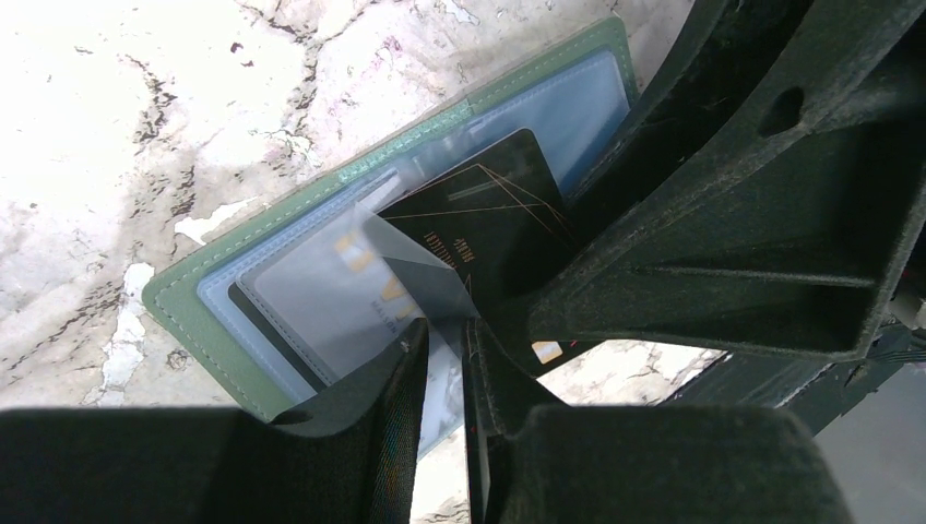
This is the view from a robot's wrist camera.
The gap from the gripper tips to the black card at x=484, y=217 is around 0.04 metres.
